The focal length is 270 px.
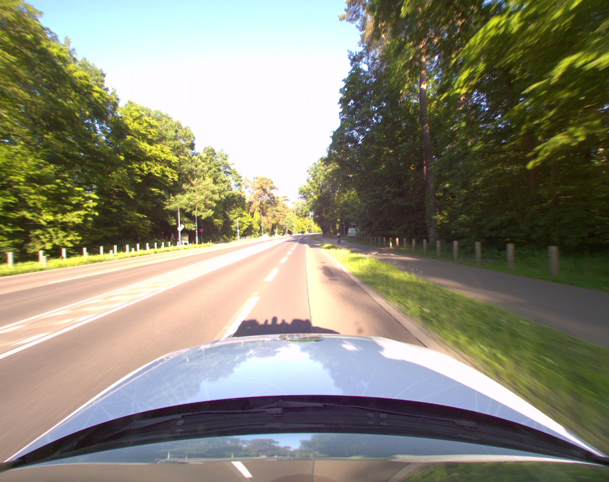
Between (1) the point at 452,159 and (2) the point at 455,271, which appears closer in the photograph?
(2) the point at 455,271

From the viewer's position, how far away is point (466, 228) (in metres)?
14.0

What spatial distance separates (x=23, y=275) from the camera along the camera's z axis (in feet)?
34.8

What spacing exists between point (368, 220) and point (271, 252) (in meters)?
14.4

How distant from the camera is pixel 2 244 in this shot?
15.0 metres

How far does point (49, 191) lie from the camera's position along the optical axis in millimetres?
16957

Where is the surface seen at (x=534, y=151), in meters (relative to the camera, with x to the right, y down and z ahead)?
(6.06, -2.34, 7.16)

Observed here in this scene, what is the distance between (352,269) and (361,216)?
71.0 ft

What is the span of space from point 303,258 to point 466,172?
30.9 ft

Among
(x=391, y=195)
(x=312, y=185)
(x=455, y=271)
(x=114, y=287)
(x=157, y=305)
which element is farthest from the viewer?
(x=312, y=185)

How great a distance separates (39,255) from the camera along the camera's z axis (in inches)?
611

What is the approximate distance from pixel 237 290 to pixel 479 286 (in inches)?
249

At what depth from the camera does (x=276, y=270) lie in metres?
11.1

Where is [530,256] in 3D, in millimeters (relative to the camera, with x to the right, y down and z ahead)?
(8188, 556, 10000)

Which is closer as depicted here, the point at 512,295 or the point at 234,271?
the point at 512,295

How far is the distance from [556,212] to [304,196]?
228ft

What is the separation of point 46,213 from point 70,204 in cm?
223

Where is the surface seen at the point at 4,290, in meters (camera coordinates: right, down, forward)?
(-8.72, 1.41, 7.58)

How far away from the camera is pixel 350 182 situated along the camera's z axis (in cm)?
2719

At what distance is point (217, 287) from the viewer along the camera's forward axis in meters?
7.73

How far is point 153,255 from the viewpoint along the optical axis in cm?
2019

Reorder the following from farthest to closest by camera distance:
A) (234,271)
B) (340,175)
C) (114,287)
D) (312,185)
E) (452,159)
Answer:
(312,185) → (340,175) → (452,159) → (234,271) → (114,287)
